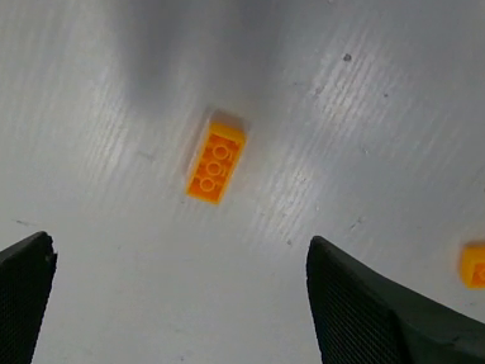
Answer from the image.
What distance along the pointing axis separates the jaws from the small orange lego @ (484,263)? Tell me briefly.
The gripper's remaining advance to be level with the small orange lego @ (484,263) is 3.4 centimeters.

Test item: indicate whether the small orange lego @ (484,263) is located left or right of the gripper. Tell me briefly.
To grasp the small orange lego @ (484,263), the jaws have to slide right.

